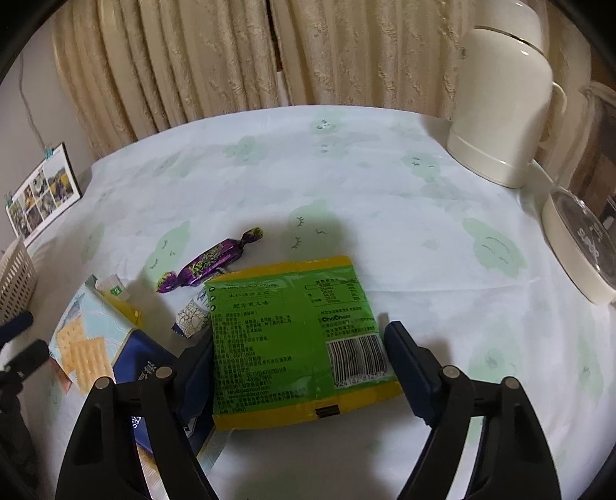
**Question:** Any idea how far the spot at pixel [488, 300] is from the spot at pixel [221, 81]?
[a] 1.288 m [b] 0.917 m
**Answer:** b

**Question:** Out of the spot at pixel [420, 180] and the spot at pixel [221, 81], which is closer in?
[a] the spot at pixel [221, 81] [b] the spot at pixel [420, 180]
**Answer:** b

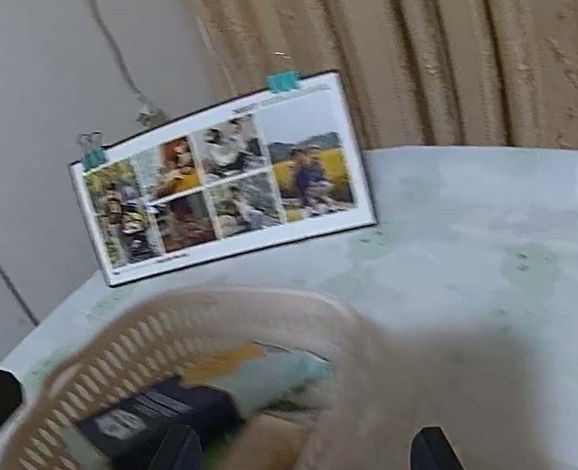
**Question:** Any idea how far the spot at pixel [239, 223] is from the spot at pixel [334, 63]?
[a] 0.599 m [b] 0.275 m [c] 1.303 m [d] 2.834 m
**Answer:** a

**Question:** Out of the spot at pixel [239, 223] and the spot at pixel [334, 63], which is closer in?
[a] the spot at pixel [334, 63] [b] the spot at pixel [239, 223]
**Answer:** b

